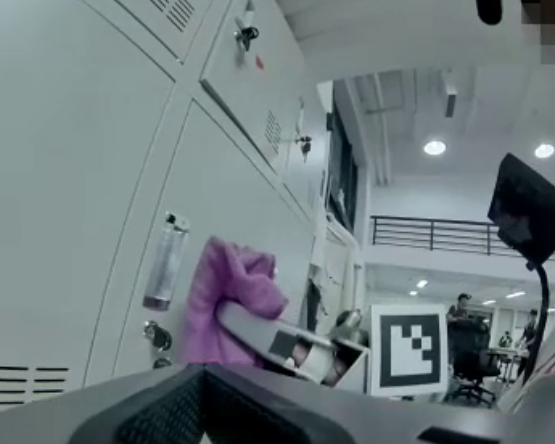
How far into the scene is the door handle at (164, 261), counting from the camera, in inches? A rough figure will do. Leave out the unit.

10

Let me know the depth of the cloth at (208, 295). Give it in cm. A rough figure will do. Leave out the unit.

20

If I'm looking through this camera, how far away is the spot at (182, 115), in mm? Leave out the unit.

261

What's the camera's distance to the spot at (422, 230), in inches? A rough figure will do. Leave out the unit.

248

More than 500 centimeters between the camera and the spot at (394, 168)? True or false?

true

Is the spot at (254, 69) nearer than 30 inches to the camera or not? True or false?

true

